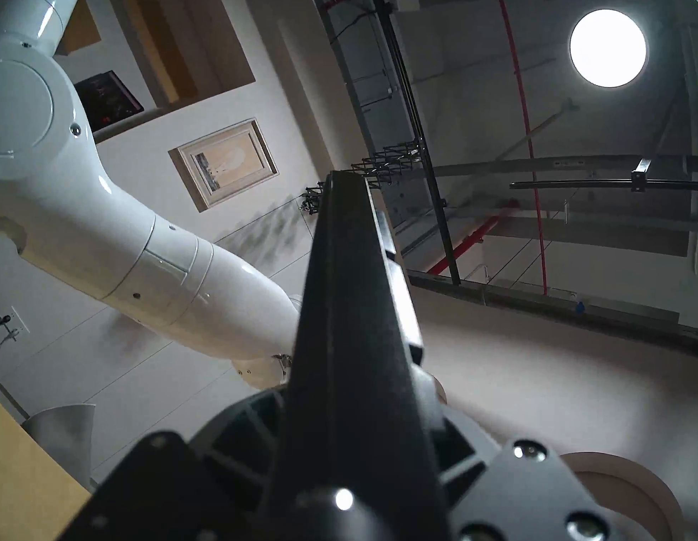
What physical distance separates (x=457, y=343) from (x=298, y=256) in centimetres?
131.7

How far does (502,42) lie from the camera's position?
3.478m

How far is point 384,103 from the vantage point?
5156mm

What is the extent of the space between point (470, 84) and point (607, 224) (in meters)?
2.247

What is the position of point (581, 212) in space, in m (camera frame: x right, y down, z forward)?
(2.600, -0.658, 3.663)

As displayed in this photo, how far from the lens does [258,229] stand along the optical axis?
2.366 m

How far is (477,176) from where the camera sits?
4536 millimetres

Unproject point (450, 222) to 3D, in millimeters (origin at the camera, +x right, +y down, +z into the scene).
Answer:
(1432, -684, 4854)

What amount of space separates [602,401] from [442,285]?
1611mm

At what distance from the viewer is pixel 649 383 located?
1.604 metres

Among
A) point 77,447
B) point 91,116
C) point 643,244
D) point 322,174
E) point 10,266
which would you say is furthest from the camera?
point 643,244

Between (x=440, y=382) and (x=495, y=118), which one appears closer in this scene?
(x=440, y=382)

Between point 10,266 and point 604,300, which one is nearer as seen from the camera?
point 10,266

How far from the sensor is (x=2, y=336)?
1.530 meters

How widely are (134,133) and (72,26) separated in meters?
1.109

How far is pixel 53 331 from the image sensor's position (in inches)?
66.82

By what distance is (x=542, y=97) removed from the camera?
11.499 feet

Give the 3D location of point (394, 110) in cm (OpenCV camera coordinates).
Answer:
(70.8, -247.1, 526.0)

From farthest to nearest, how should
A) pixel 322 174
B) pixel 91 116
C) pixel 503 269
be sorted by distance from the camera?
pixel 503 269 → pixel 322 174 → pixel 91 116

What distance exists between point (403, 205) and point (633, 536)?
430.8 cm

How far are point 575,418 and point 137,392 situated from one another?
2.495 m

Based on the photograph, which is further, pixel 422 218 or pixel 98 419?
pixel 422 218

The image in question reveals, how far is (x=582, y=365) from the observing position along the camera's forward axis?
6.218ft
